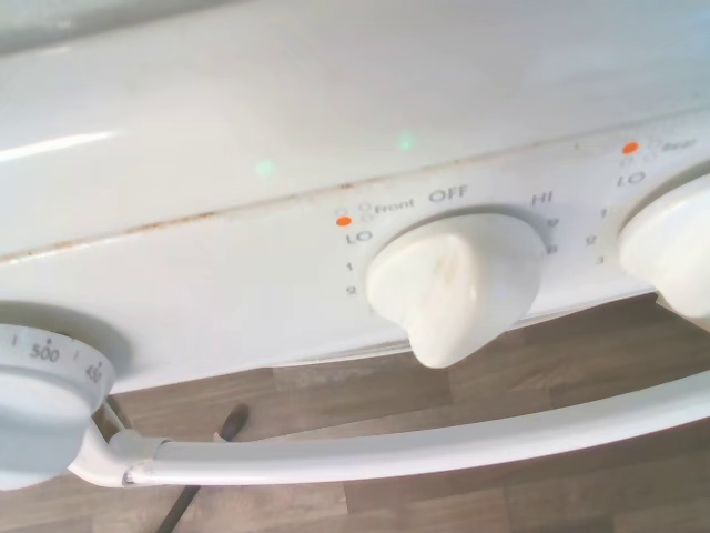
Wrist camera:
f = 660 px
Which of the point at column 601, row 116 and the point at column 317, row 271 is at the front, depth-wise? the point at column 601, row 116
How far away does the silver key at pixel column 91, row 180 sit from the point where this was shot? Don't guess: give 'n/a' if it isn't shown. n/a
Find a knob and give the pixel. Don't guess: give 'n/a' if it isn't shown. column 455, row 282
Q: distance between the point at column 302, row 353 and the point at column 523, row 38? 13.1 cm
